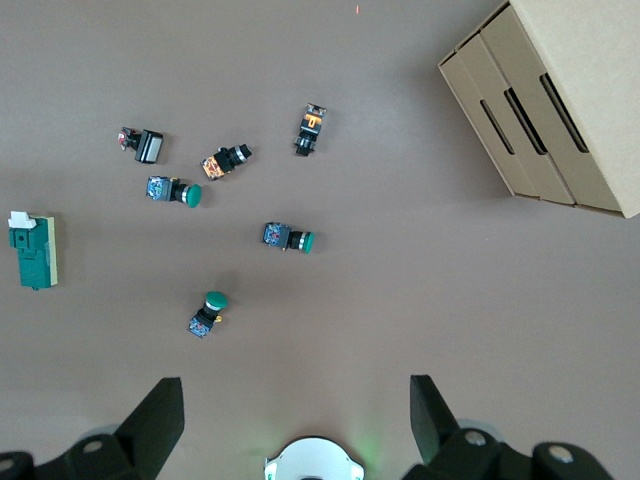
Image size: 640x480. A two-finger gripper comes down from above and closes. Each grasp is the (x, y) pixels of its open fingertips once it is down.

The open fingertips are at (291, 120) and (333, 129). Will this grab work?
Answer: Yes

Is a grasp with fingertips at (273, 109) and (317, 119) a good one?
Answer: No

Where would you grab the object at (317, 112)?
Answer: [[295, 126], [325, 137]]

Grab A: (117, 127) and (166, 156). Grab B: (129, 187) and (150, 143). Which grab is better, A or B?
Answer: A

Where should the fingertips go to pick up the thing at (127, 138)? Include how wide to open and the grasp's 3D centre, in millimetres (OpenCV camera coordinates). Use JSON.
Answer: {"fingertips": [[141, 164], [151, 125]], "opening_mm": 64, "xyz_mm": [-283, -155, 618]}

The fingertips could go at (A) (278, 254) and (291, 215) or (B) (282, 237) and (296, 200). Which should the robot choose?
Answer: A

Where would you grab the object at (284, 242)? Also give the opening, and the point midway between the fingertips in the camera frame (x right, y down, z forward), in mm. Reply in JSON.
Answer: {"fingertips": [[263, 226], [315, 243]], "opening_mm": 89, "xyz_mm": [-55, -10, 644]}

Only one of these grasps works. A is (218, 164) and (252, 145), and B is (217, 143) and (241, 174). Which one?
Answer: B

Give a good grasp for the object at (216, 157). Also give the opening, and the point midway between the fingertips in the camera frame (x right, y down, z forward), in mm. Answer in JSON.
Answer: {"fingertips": [[218, 145], [239, 174]], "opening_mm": 56, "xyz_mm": [-150, -132, 622]}

